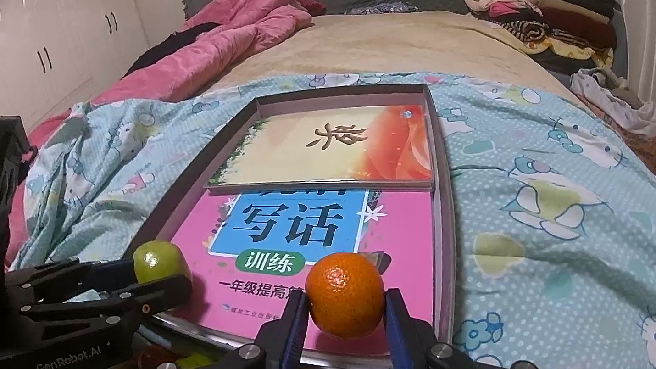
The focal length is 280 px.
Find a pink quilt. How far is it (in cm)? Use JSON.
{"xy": [222, 36], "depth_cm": 65.0}
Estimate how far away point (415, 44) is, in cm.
58.4
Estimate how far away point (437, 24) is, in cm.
78.8
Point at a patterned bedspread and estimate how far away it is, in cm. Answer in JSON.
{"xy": [556, 225], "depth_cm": 15.0}
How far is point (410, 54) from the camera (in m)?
0.521
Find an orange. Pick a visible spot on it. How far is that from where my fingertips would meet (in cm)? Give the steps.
Where the fingertips would meet: at (349, 302), depth ≈ 12.9 cm
Orange: at (344, 295), depth ≈ 10.5 cm
Ahead = object depth - fingertip depth = 10.5 - 12.9 = -2.4 cm
Right of the fingertips ≈ -0.2 cm
Down from the fingertips ≈ -1.0 cm
Straight-line distance = √(ahead² + right² + down²) = √((-2.4)² + (-0.2)² + (-1.0)²) = 2.6 cm
